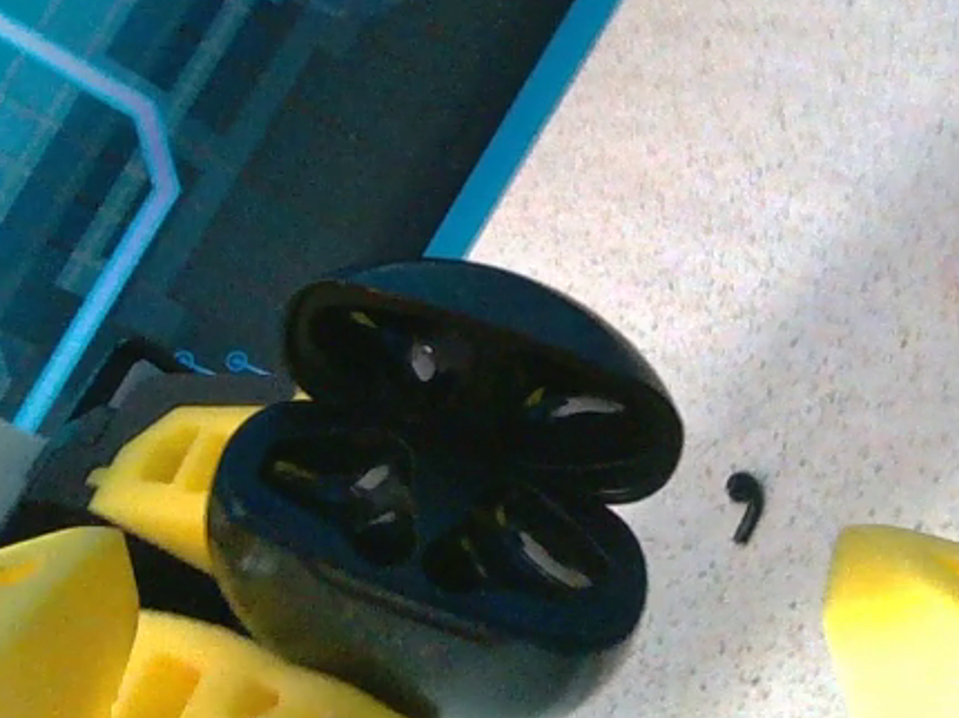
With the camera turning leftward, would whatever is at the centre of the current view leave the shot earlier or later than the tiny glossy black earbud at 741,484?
later

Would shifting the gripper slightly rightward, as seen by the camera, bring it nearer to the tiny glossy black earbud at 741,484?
yes

